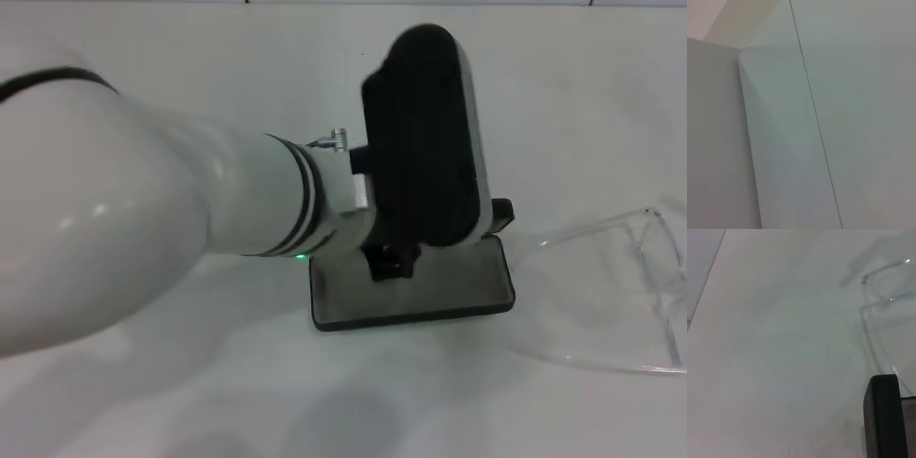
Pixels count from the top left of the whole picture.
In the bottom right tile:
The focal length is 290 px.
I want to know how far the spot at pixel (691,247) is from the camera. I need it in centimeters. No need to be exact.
49 cm

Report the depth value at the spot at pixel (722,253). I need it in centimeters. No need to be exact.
56 cm

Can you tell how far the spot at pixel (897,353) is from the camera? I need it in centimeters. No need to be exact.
36 cm

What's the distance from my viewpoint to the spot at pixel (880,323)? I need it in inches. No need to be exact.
15 in

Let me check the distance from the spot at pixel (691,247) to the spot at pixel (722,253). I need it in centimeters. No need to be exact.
8 cm

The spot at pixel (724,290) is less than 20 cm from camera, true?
No

